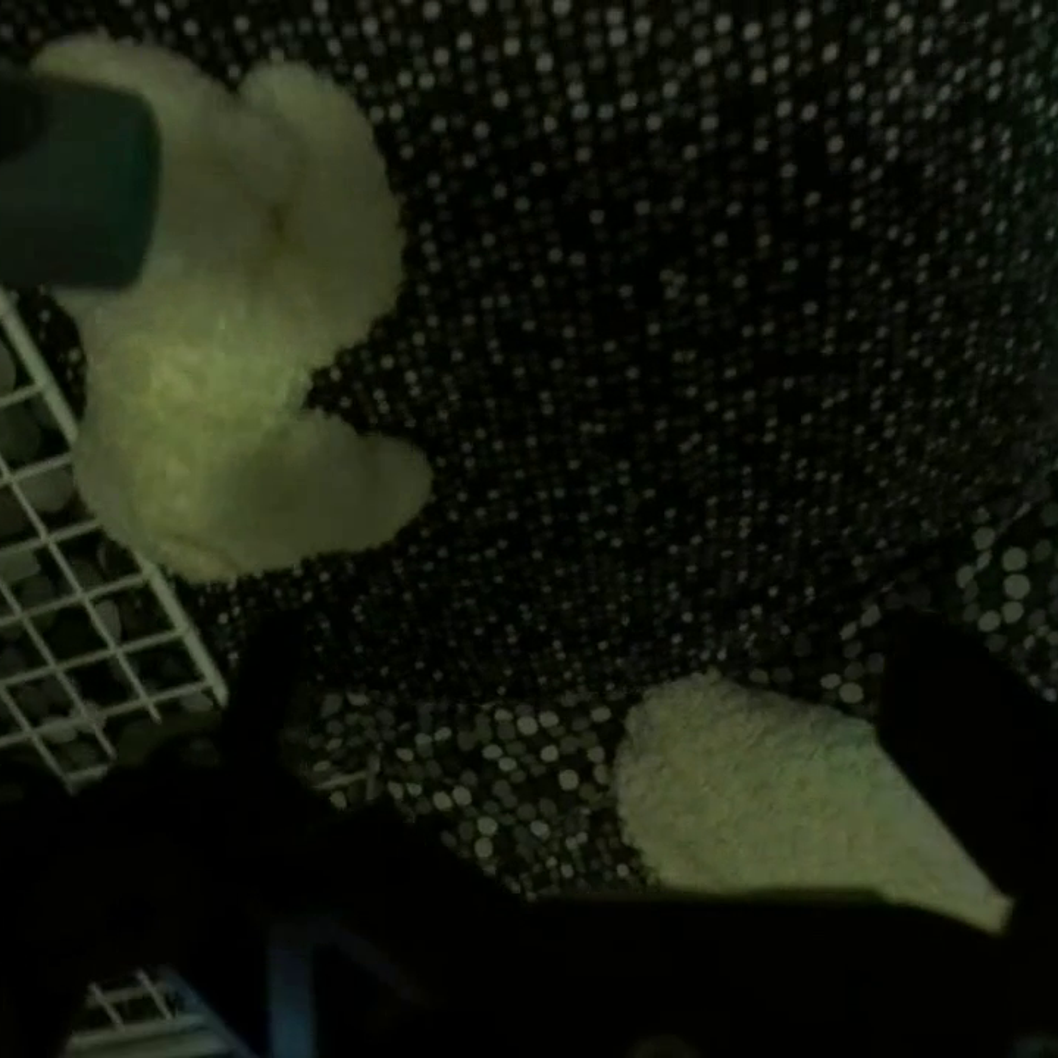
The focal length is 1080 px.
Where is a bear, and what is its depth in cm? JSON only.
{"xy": [229, 441], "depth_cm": 33.2}
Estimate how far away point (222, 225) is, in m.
0.292
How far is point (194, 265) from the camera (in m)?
0.295
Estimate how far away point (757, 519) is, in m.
0.394
